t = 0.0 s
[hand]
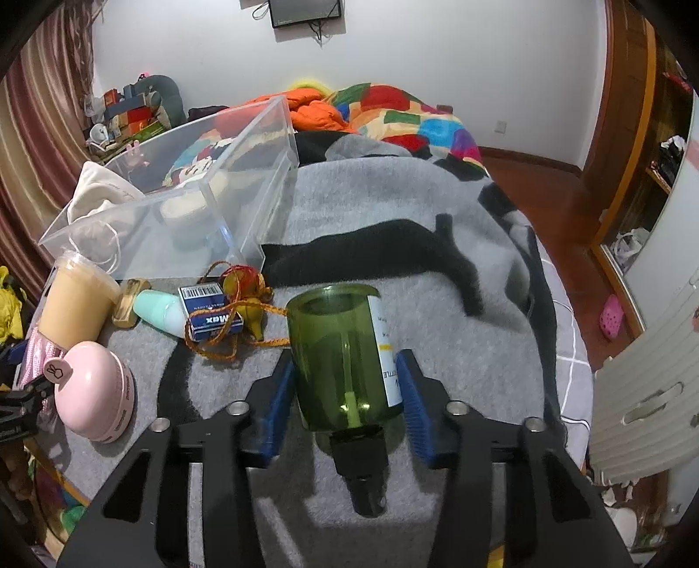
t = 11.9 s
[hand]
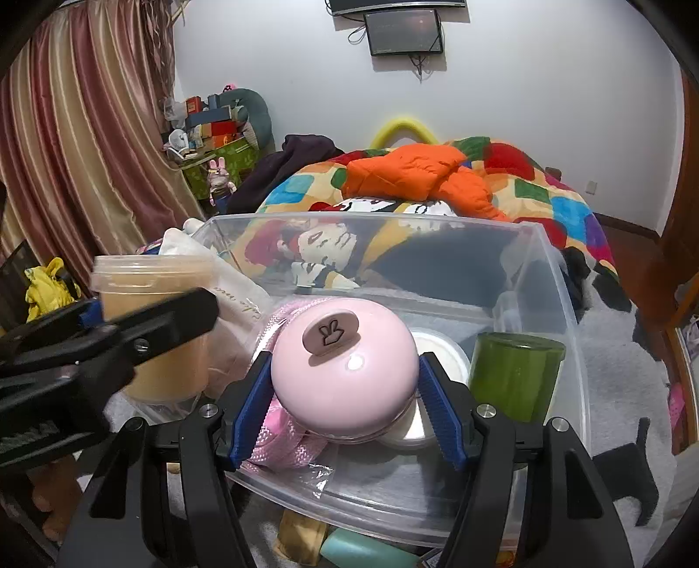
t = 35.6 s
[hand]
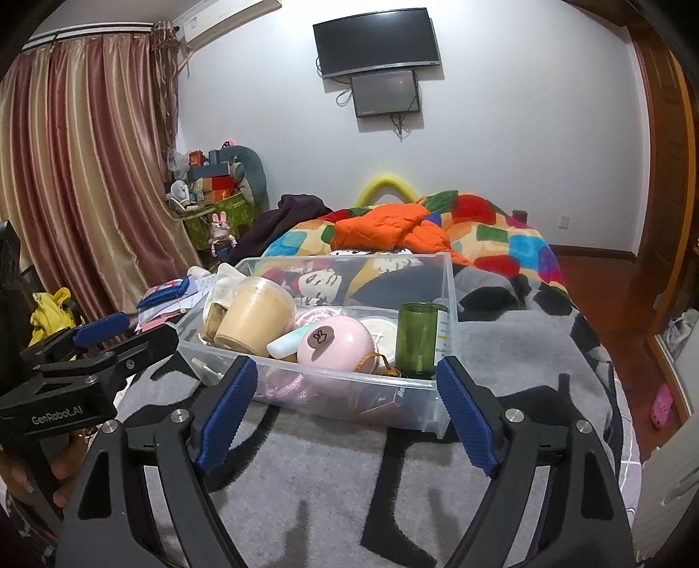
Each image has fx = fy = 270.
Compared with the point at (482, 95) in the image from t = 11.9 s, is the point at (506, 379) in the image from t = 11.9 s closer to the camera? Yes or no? yes
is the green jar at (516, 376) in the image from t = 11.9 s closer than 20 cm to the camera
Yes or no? yes
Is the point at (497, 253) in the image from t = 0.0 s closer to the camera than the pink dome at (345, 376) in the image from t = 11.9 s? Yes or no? no
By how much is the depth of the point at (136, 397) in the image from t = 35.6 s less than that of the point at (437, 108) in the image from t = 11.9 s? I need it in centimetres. 97.5 cm
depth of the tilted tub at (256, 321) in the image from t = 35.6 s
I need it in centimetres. 22.2 cm
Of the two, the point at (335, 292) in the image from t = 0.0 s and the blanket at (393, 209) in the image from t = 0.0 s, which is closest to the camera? the point at (335, 292) in the image from t = 0.0 s
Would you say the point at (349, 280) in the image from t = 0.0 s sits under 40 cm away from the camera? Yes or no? yes
